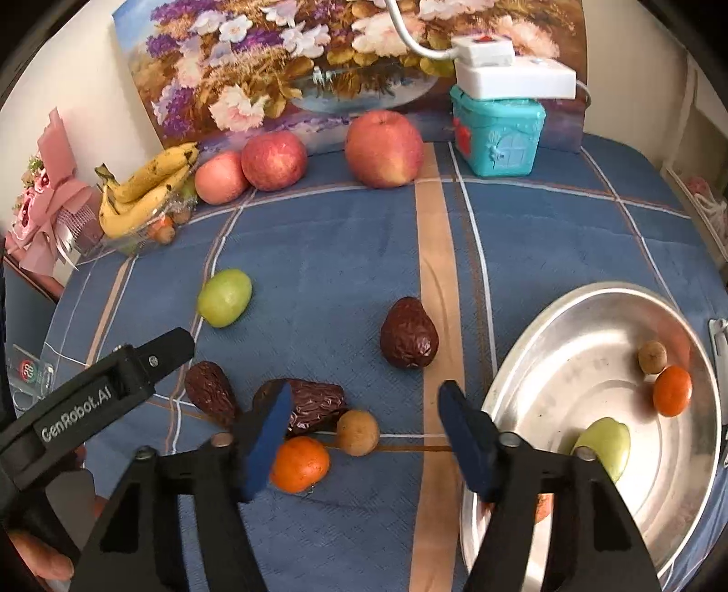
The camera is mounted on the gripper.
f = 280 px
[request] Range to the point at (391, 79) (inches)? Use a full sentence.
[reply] The distance between the lens and the point at (391, 79) is 8.8in.
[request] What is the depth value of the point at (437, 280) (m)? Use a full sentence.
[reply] From where the picture was taken, the point at (437, 280) is about 0.185m away.
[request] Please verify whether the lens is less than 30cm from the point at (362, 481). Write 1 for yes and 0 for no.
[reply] 1
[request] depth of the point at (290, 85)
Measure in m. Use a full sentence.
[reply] The distance from the camera to the point at (290, 85) is 0.235m.
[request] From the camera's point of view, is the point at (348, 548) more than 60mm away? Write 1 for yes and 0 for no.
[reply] 1
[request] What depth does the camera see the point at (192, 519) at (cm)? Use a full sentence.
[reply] Seen from the camera, the point at (192, 519) lies at a depth of 14.1cm.
